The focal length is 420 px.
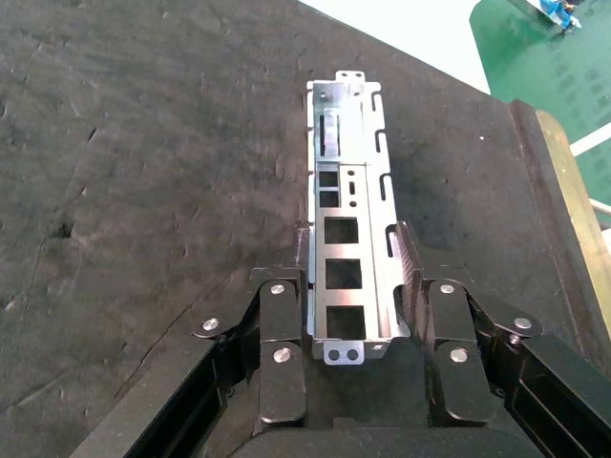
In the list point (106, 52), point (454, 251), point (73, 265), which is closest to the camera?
point (73, 265)

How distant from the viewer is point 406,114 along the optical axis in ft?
0.874

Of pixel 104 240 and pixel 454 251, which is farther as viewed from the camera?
pixel 454 251

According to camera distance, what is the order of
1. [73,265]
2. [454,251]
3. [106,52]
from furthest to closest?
[454,251], [106,52], [73,265]

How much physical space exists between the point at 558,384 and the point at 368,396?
10.2 cm

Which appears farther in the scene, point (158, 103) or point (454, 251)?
point (454, 251)

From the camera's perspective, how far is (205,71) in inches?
7.76

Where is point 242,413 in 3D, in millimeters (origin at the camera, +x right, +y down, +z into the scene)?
(-22, 65, 146)

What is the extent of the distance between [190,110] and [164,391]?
133 mm

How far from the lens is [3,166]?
5.51 inches

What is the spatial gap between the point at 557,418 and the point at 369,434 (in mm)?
47

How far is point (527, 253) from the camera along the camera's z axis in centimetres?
27.1

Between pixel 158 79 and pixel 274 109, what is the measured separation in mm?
55

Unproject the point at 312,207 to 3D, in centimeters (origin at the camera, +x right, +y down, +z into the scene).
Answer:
(0.3, -0.9, 17.5)

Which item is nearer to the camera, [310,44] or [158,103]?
[158,103]

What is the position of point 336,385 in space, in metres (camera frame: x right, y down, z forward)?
(0.013, 0.064, 0.168)

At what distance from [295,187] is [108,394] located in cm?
11.2

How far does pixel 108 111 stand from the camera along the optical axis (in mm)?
165

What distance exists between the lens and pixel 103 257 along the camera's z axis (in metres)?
0.143

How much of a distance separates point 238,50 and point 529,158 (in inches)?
9.41

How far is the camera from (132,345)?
136 mm

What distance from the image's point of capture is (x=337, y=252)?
166 millimetres

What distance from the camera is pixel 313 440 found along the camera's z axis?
67 mm
